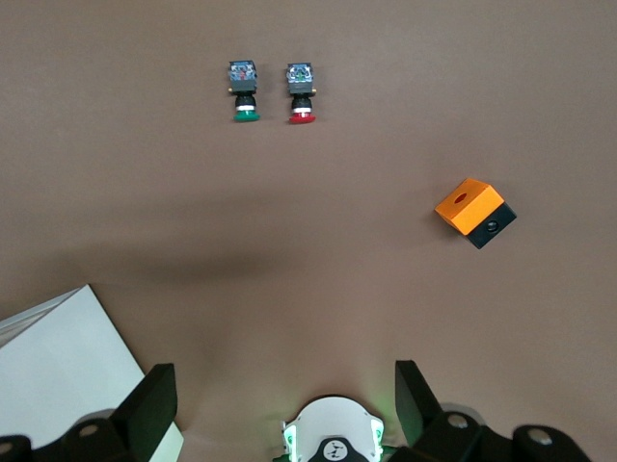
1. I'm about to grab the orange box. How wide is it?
approximately 7.4 centimeters
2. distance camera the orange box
approximately 51.9 centimeters
